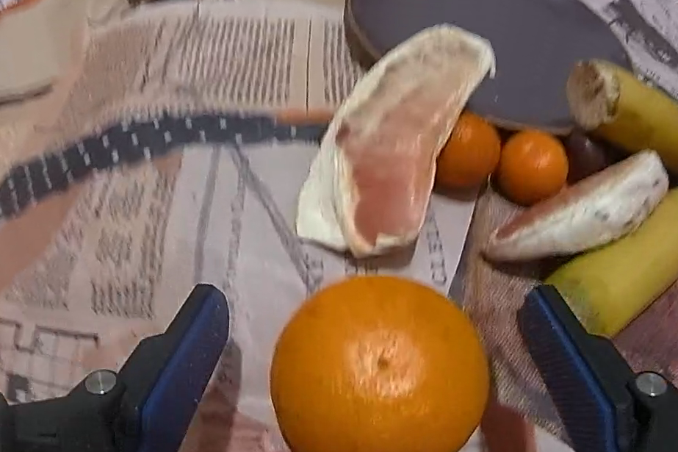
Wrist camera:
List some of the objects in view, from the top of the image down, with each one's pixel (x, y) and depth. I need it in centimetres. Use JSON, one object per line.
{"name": "orange fruit", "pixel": [471, 152], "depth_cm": 18.9}
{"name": "orange fruit", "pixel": [533, 165], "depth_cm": 19.4}
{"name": "pomelo slice", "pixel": [366, 191], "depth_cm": 17.1}
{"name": "pomelo slice", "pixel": [607, 205], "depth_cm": 15.6}

